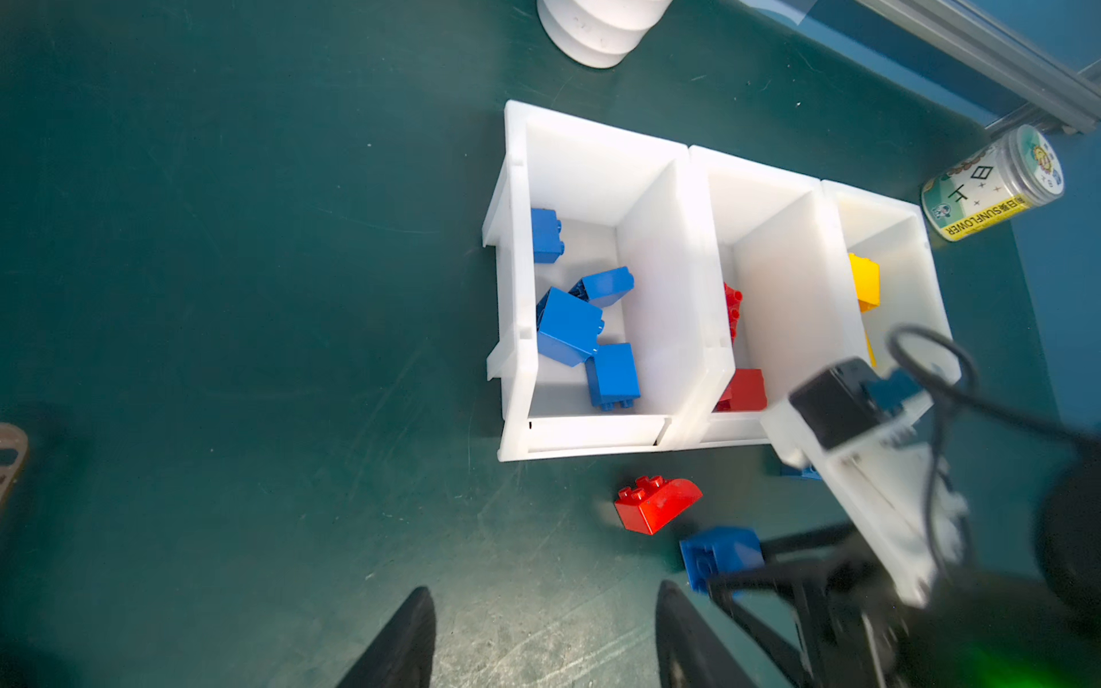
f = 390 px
Question: To have a horizontal scan of the image reach the blue brick at pixel (x=609, y=368) only after the yellow lego at pixel (x=866, y=268), should it begin at the left or right edge?
Answer: right

Question: Suppose a robot drags the yellow lego at pixel (x=866, y=268) a little to the left. Relative to the image, is that away from the centre or toward the centre?
Answer: toward the centre

